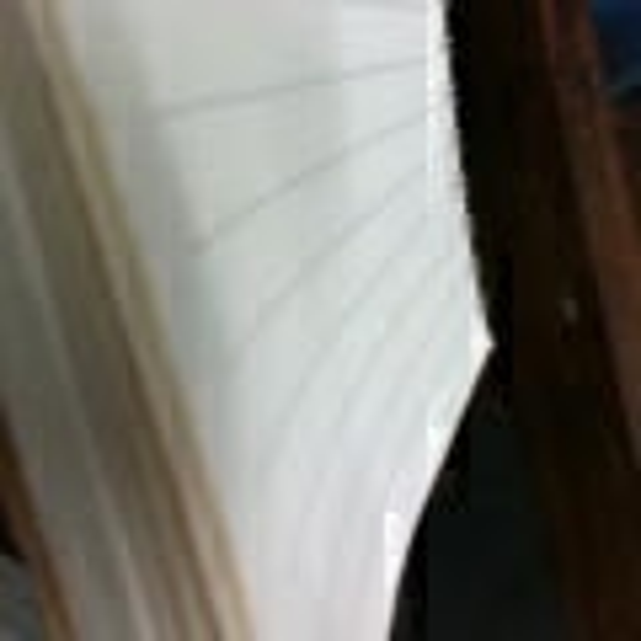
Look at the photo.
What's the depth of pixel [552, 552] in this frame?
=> 32.5 centimeters.
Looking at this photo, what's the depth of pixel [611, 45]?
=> 27.3 centimeters.
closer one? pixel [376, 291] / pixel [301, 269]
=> Pixel [301, 269].
